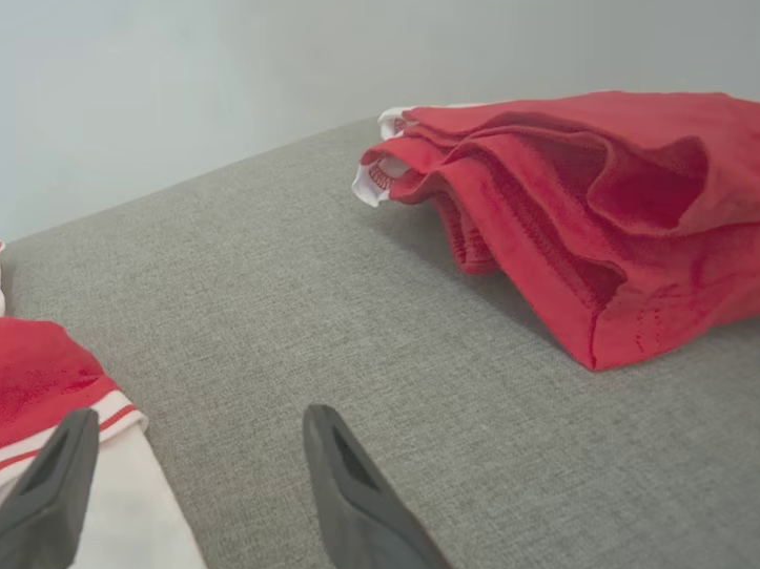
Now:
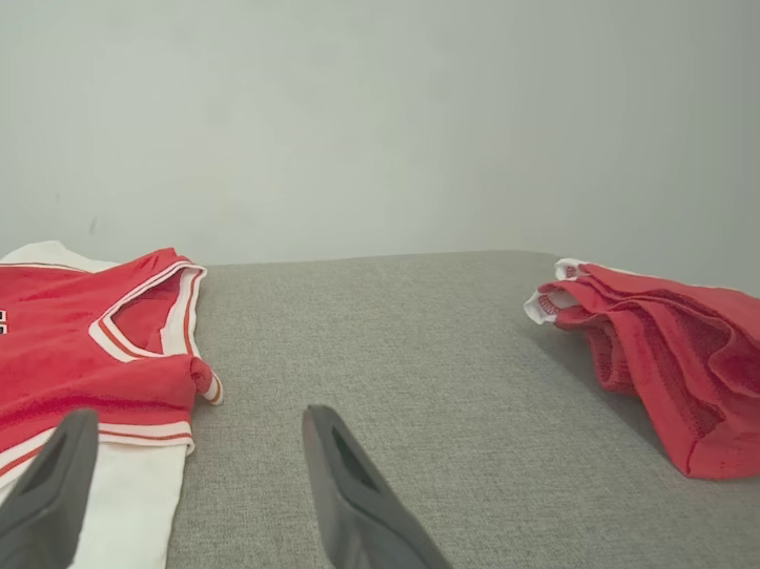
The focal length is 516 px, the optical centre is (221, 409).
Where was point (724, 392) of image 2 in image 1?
[619, 237]
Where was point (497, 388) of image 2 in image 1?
[331, 313]
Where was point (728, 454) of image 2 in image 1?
[643, 322]
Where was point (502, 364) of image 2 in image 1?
[338, 275]
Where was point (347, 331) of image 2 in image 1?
[145, 286]
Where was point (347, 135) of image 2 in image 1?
[141, 37]
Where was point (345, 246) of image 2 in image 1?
[187, 170]
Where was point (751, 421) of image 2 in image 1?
[663, 269]
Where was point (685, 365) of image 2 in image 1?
[556, 214]
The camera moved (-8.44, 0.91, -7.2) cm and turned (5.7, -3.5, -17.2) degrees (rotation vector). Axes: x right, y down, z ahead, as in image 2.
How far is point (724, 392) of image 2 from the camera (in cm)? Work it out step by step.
In image 1: (619, 237)
Lens distortion: too large to triangulate
Depth ≈ 21.6 cm
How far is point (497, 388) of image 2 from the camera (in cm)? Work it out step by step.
In image 1: (331, 313)
Lens distortion: small
Without the rotation = (331, 313) rotated by (-5.7, 3.5, 17.2) degrees = (379, 405)
Parallax in x = 379 - 497 = -118 px
Pixels from centre = 379 - 221 = 158 px
Depth = (focal length · move right - pixels from centre · move ahead) / parallax = (516 · (-8.44) - 158 · (-7.2)) / (-118) = (-4355.04 - (-1137.6)) / (-118) = -3217.44 / (-118) = 27.3 cm
